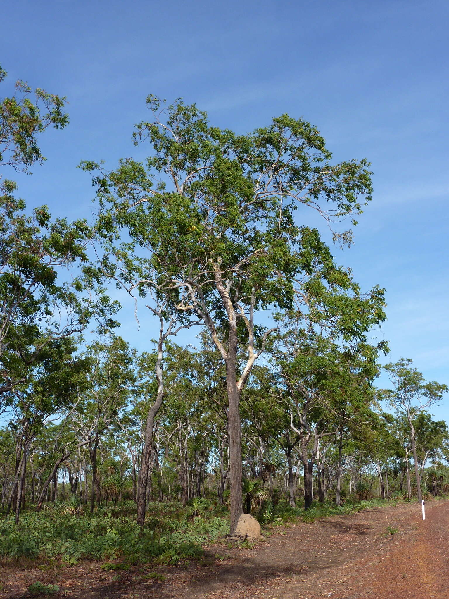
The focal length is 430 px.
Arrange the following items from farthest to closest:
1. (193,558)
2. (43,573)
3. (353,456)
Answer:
1. (353,456)
2. (193,558)
3. (43,573)

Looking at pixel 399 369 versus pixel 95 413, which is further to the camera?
pixel 399 369

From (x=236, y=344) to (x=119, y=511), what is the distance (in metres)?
16.0

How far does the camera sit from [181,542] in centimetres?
1385

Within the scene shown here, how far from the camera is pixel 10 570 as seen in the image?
34.2 ft

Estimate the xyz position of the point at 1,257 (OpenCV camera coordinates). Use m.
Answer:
(-9.19, -1.72, 17.67)

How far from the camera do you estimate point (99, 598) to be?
870 centimetres

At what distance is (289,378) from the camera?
2972 centimetres

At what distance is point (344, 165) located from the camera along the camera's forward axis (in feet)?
65.6

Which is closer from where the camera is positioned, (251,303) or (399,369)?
(251,303)

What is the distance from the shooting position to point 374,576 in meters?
9.58

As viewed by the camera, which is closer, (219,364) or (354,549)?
(354,549)

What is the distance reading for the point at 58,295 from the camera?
2239cm

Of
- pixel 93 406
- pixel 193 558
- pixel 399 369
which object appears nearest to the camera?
pixel 193 558

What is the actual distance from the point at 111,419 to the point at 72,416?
187 inches

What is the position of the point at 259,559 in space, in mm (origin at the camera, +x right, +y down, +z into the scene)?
(1105, 8137, 13422)

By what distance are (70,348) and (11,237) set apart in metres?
11.3

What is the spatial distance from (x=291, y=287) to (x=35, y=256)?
1059cm

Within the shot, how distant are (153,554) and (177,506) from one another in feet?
90.6

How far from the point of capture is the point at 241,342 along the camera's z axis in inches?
866

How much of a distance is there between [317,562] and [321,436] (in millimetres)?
22394

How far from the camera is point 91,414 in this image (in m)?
39.0

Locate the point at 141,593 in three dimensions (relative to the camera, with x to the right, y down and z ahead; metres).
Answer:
(-1.80, 6.37, 9.29)
